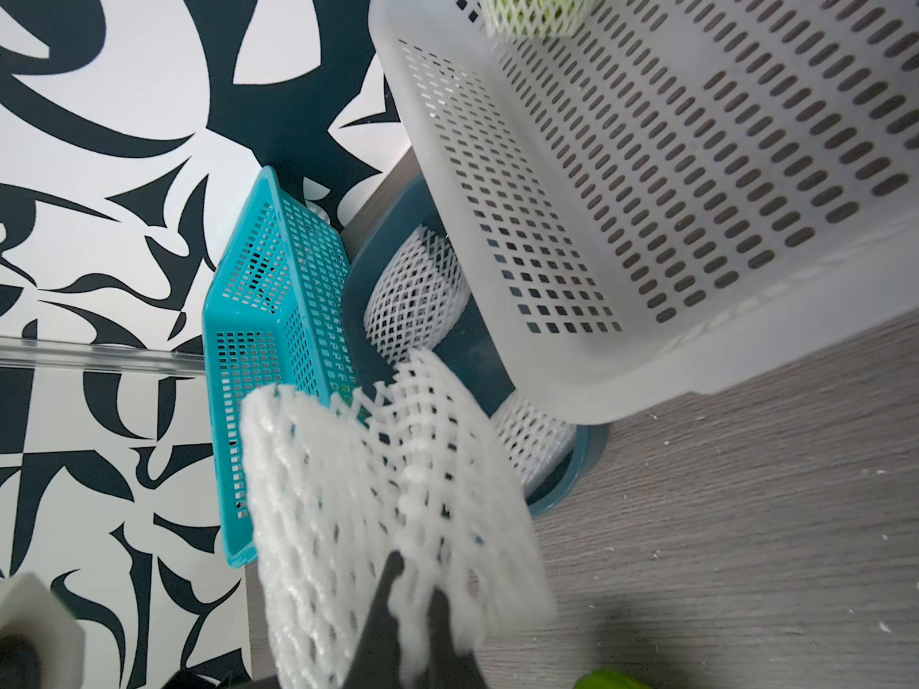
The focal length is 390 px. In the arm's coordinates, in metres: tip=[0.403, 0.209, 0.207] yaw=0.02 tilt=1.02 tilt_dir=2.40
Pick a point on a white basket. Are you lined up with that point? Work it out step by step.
White basket: pixel (670, 163)
Where the gripper would land if lowered vertically: (679, 485)
Offset right in the picture ≈ 0.014 m, after correcting for the viewing angle (in raw pixels, the point is left of the landing spot)
Offset up in the picture ≈ 0.172 m
Picture right, in the arm's axes = (cos(yaw), sin(yaw)) = (cos(0.02), sin(0.02)) = (1.000, 0.020)
Picture up, in the arm's axes = (-sin(yaw), cos(yaw)) = (-0.020, 1.000)
Move = offset right × picture right + offset up × picture up = 0.014 × (1.000, 0.020) + 0.172 × (-0.020, 1.000) = (0.011, 0.172) m
New position = tip + move = (0.403, 0.209) + (0.011, 0.172) = (0.414, 0.381) m
Length of the move = √(0.011² + 0.172²) = 0.172 m
Lined up (within 0.02 m)? 0.172 ≥ 0.02, so no
